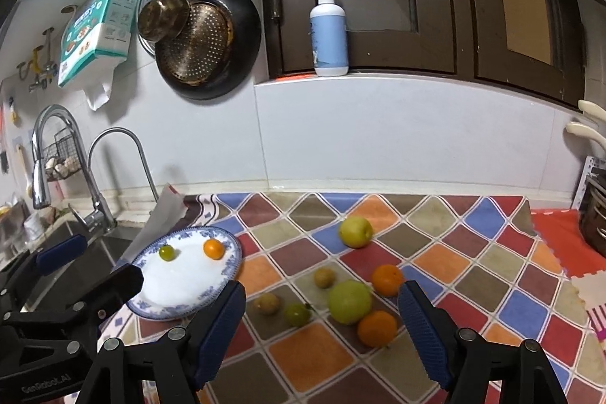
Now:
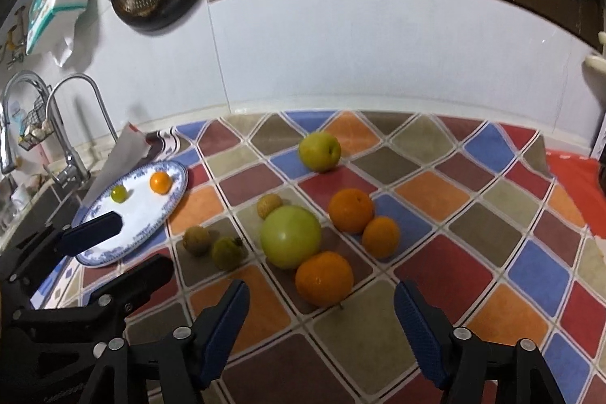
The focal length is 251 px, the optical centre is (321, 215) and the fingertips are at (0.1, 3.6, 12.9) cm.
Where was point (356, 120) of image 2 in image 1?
[380, 202]
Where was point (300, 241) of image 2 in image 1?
[359, 305]
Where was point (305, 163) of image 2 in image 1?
[344, 241]
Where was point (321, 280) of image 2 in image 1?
[375, 329]
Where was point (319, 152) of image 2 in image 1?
[357, 234]
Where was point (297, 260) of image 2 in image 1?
[357, 318]
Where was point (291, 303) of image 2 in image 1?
[352, 347]
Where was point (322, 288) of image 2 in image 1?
[375, 334]
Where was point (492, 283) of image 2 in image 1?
[487, 323]
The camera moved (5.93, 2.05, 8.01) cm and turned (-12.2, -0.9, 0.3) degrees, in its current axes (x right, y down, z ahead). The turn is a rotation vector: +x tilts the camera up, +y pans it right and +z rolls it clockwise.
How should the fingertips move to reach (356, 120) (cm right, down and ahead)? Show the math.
In image 1: (380, 202)
Lens distortion: small
With the camera's turn undone = (380, 202) rotated by (12.2, 0.9, -0.3) degrees = (386, 146)
Disparity in x = 386 - 356 = 30 px
Pixels from centre = 386 - 321 = 65 px
Depth = (focal length · move right - pixels from centre · move ahead) / disparity = (251 · 5.93 - 65 · 8.01) / 30 = (1488.43 - 520.65) / 30 = 967.78 / 30 = 32.3 cm
Right of the camera ≈ 4.8 cm
Down from the camera ≈ -13.0 cm
From the fingertips = (right, down, depth) - fingertips = (4.8, -13.0, 32.3) - (0.1, 3.6, 12.9) = (4.7, -16.6, 19.4) cm
Would the fingertips close on that exact spot? no
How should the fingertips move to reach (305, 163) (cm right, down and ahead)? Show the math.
In image 1: (344, 241)
Lens distortion: small
With the camera's turn undone = (344, 241) rotated by (12.2, 0.9, -0.3) degrees = (348, 187)
Disparity in x = 348 - 305 = 43 px
Pixels from centre = 348 - 321 = 27 px
Depth = (focal length · move right - pixels from centre · move ahead) / disparity = (251 · 5.93 - 27 · 8.01) / 43 = (1488.43 - 216.27) / 43 = 1272.16 / 43 = 29.6 cm
Right of the camera = (x - centre x) · depth / focal length = (305 - 321) · 29.6 / 251 = -1.9 cm
Down from the camera = (y - centre y) · depth / focal length = (163 - 215) · 29.6 / 251 = -6.1 cm
From the fingertips = (right, down, depth) - fingertips = (-1.9, -6.1, 29.6) - (0.1, 3.6, 12.9) = (-2.0, -9.7, 16.7) cm
Would the fingertips close on that exact spot? no
